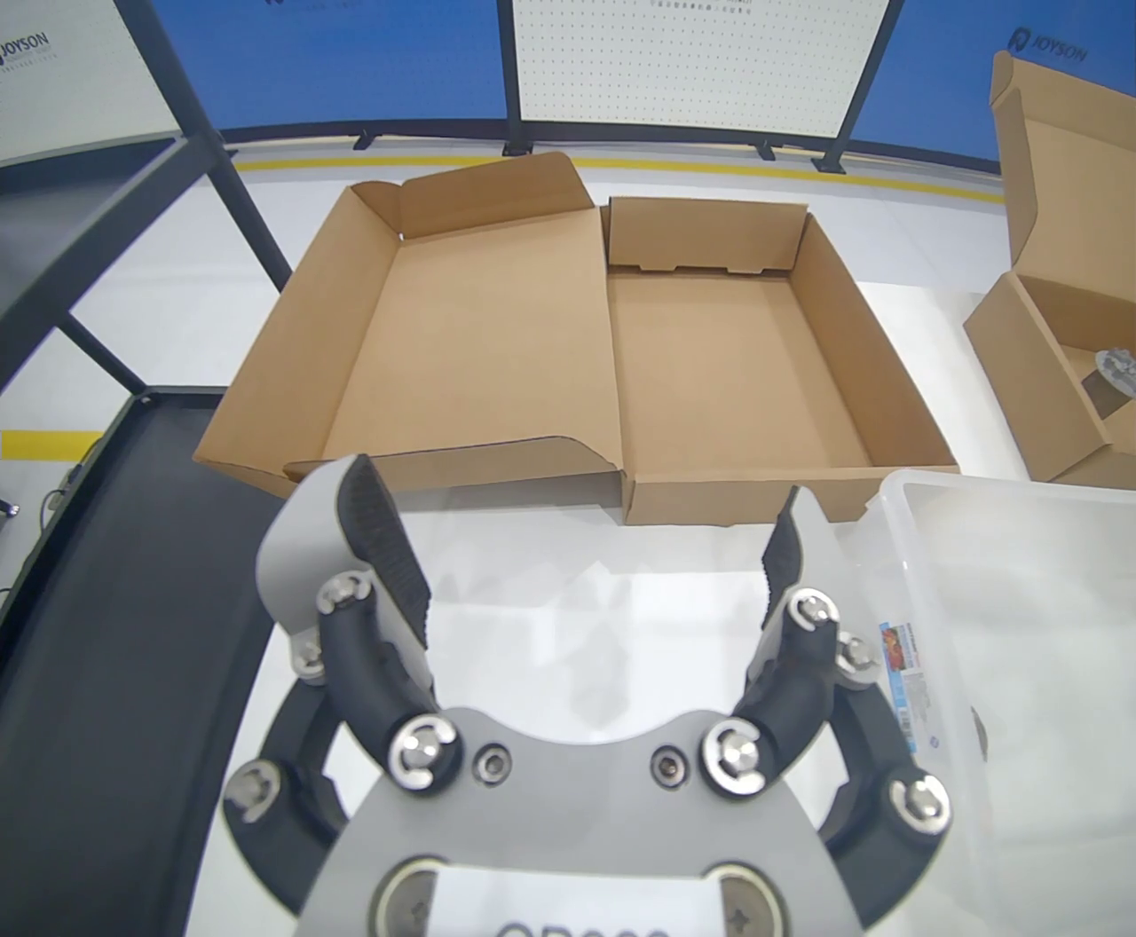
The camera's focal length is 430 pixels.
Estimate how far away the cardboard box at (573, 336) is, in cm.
31.4
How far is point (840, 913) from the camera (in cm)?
4.5
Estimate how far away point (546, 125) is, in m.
1.57
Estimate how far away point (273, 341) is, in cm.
28.7
